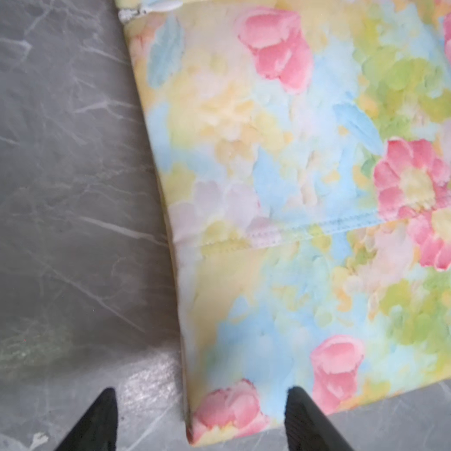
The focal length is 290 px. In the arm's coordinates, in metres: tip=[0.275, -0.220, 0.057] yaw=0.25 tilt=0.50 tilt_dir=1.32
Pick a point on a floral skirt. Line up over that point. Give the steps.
Floral skirt: pixel (361, 185)
Spot straight below the gripper: (187, 374)
Offset right in the picture ≈ 0.079 m
Offset up in the picture ≈ 0.071 m
Picture right, in the arm's axes = (cos(yaw), sin(yaw)) = (cos(0.25), sin(0.25)) = (0.969, 0.247)
Picture up, in the arm's axes = (-sin(yaw), cos(yaw)) = (-0.247, 0.969)
Move = offset right × picture right + offset up × picture up = 0.079 × (0.969, 0.247) + 0.071 × (-0.247, 0.969) = (0.059, 0.088) m
Goal = tip + move = (0.275, -0.220) + (0.059, 0.088) = (0.334, -0.132) m
Length of the move = √(0.059² + 0.088²) = 0.106 m
Lined up already (within 0.02 m)? 0.106 ≥ 0.02, so no
